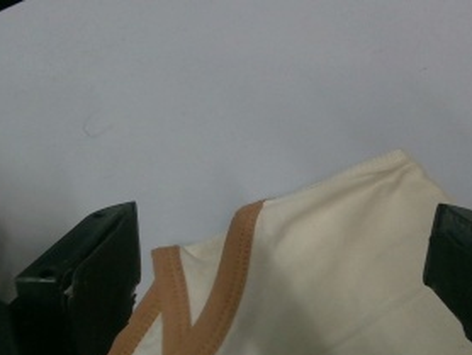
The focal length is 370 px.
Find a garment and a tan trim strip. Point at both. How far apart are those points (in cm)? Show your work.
Garment: at (289, 318), depth ≈ 14.2 cm
Tan trim strip: at (165, 255), depth ≈ 16.1 cm
Difference in the image plane ≈ 5.6 cm
Depth difference = 16.1 - 14.2 = 1.9 cm
Distance = sqrt(difference in the image plane^2 + depth difference^2) = sqrt(5.6^2 + 1.9^2) = 5.9 cm
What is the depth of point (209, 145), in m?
0.192
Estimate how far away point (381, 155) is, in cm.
17.0
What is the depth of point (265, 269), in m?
0.153
